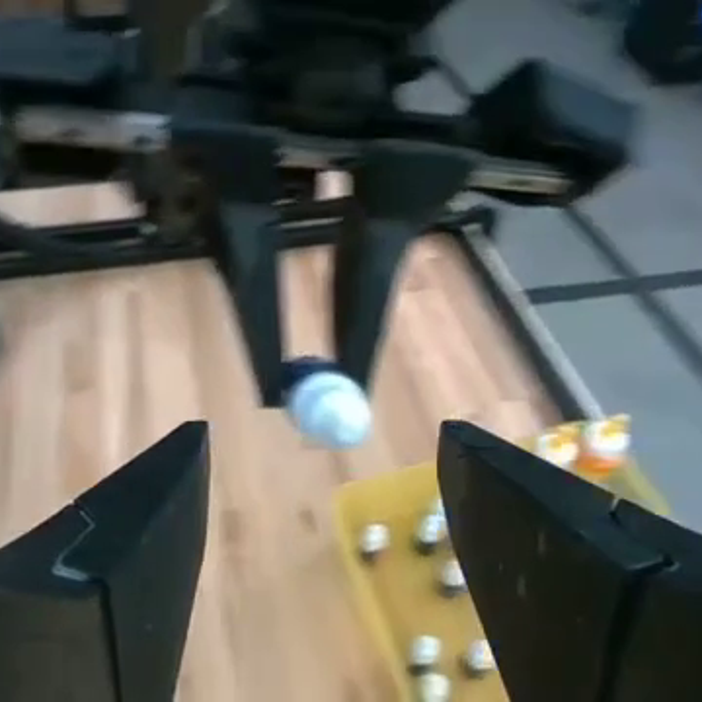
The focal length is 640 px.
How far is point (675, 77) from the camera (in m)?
3.176
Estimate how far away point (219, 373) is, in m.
0.669
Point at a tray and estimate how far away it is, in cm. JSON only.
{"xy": [404, 582], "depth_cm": 52.0}
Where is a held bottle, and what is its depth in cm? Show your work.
Location: (322, 406)
Edge pixels: (296, 428), (366, 393)
Apparent size = √((366 − 296)² + (428 − 393)²) = 78 px
Physical size ≈ 1.9 cm
Depth = focal length × physical size / apparent size = 640 × 1.9 / 78 = 15.6 cm
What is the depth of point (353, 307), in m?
0.177
